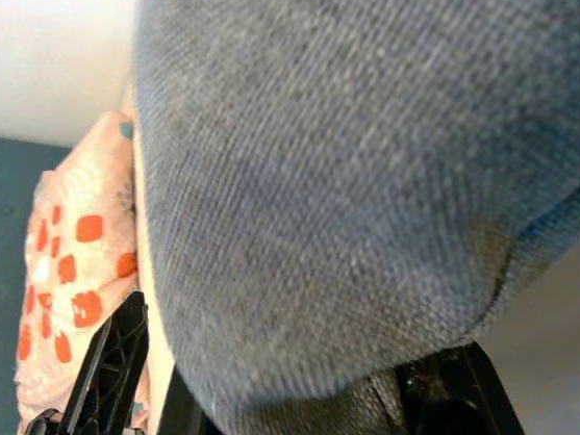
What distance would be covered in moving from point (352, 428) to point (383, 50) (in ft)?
0.181

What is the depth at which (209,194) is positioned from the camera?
0.191ft

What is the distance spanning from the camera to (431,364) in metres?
0.072

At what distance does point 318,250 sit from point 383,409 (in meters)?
0.031

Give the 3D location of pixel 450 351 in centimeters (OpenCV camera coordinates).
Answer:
(2.7, 2.2, 7.1)

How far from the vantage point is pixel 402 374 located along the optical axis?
71mm

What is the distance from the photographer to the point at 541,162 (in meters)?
0.056

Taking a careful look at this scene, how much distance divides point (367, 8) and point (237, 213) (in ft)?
0.102

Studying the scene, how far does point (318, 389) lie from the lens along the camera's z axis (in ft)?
0.196

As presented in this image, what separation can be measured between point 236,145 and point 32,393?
0.869 meters

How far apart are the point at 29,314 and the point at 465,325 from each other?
91.9cm

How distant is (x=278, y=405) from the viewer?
5.9cm

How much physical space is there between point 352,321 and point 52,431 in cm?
18.0

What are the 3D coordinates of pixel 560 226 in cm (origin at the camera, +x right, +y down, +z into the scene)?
(3.7, 0.1, 5.9)

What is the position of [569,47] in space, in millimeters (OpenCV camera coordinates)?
(33, -20, 51)

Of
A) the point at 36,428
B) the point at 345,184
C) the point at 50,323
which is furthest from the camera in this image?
the point at 50,323

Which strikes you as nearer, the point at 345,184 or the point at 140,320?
the point at 345,184

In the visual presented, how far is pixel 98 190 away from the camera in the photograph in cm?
74.9

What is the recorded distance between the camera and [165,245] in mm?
61

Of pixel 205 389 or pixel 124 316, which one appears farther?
pixel 124 316

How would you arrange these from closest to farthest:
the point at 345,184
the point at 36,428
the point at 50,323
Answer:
the point at 345,184 < the point at 36,428 < the point at 50,323

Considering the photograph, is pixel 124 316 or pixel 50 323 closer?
pixel 124 316

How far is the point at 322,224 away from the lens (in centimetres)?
5.5
